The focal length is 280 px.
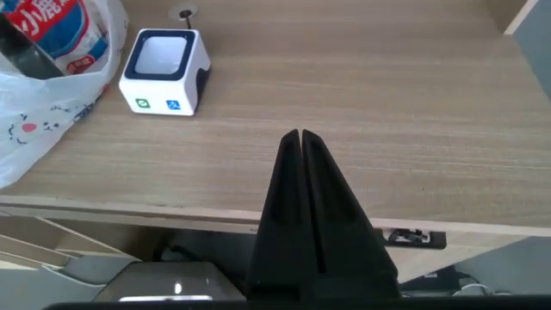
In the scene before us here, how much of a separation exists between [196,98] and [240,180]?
139 millimetres

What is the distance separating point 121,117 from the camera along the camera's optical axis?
0.390m

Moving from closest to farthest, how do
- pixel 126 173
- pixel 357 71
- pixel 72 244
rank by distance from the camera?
pixel 126 173
pixel 357 71
pixel 72 244

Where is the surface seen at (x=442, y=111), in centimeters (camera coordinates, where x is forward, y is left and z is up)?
(39.1, -23.1, 5.8)

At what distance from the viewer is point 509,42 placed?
0.447m

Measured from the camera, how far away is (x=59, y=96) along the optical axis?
353 mm

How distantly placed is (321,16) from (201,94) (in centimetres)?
28.0

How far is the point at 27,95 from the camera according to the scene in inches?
12.86

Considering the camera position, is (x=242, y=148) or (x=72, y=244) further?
(x=72, y=244)

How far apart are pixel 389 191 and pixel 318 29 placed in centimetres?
31.9

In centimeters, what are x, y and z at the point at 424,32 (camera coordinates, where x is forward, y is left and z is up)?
(48.5, -25.6, 20.9)

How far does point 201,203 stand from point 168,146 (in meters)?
0.095

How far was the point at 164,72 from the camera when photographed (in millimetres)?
358

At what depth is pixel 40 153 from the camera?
0.356 meters

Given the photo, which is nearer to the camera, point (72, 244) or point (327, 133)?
point (327, 133)

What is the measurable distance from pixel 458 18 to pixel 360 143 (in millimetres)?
333

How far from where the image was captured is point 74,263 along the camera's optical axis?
921 millimetres

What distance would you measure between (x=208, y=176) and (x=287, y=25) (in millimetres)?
326

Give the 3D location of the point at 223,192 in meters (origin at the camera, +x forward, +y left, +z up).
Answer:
(0.328, 0.060, -0.045)

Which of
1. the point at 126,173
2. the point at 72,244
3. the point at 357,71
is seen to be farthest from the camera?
the point at 72,244

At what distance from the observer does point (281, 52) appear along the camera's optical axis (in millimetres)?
466

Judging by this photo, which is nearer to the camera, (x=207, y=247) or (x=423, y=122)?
(x=423, y=122)

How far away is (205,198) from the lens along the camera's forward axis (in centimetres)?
32.4
